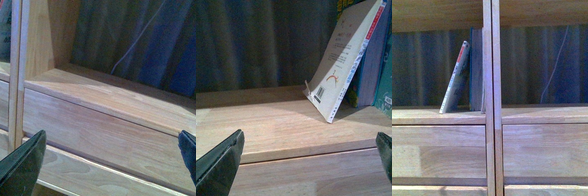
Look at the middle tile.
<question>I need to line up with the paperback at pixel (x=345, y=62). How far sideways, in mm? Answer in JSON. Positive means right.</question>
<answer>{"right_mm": 77}</answer>
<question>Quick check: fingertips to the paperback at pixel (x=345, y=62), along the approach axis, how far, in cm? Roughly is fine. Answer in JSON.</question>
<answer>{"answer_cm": 20}</answer>
